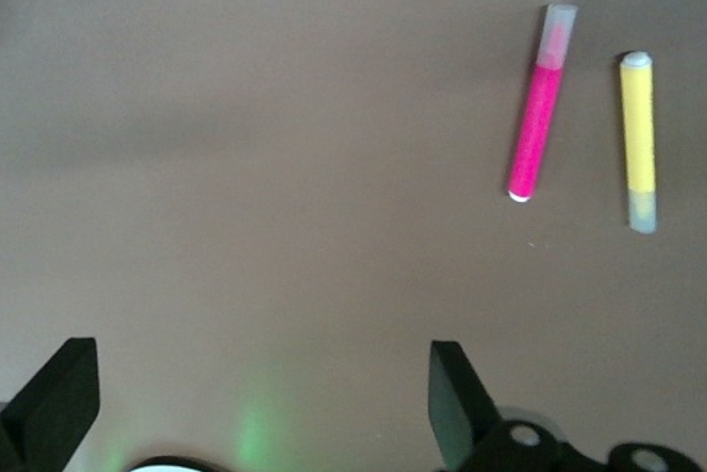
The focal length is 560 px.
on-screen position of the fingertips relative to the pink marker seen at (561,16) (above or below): below
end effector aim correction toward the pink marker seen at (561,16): right: 16.0 cm / up: 13.1 cm
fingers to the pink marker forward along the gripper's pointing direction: 16.9 cm
